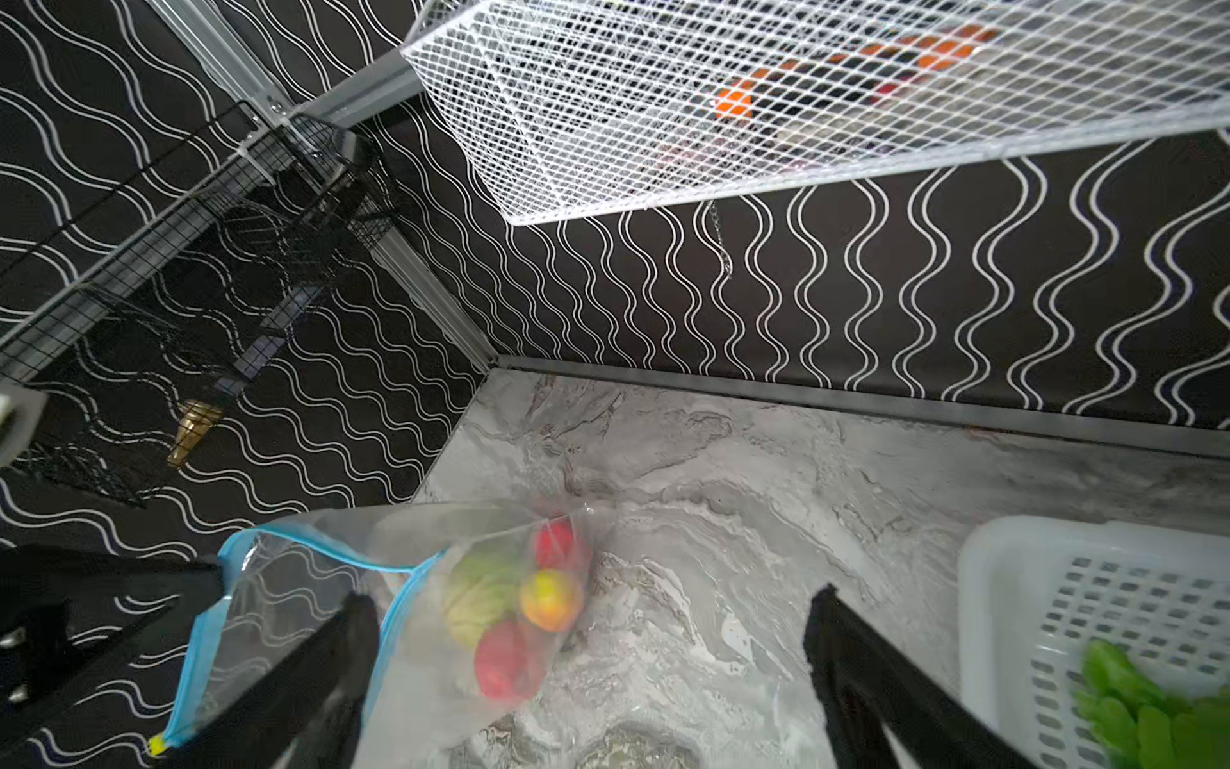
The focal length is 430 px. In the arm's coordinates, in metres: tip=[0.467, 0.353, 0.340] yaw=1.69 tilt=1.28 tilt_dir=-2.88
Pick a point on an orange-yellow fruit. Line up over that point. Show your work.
Orange-yellow fruit: pixel (553, 596)
Going straight down, the gripper lands at: (776, 760)
Error right in the image ≈ -0.151 m
Error up in the image ≈ 0.106 m
Image right, in the arm's axes = (cos(yaw), sin(yaw)) = (cos(1.69), sin(1.69)) = (-0.119, 0.993)
Image up, in the arm's axes = (-sin(yaw), cos(yaw)) = (-0.993, -0.119)
Move = error right × image right + error up × image up = -0.151 × (-0.119, 0.993) + 0.106 × (-0.993, -0.119) = (-0.087, -0.163) m
New position = tip + move = (0.467, 0.353) + (-0.087, -0.163) = (0.380, 0.190) m
Length of the move = √((-0.087)² + (-0.163)²) = 0.185 m
Lined up to begin with (within 0.02 m)? 0.185 ≥ 0.02, so no
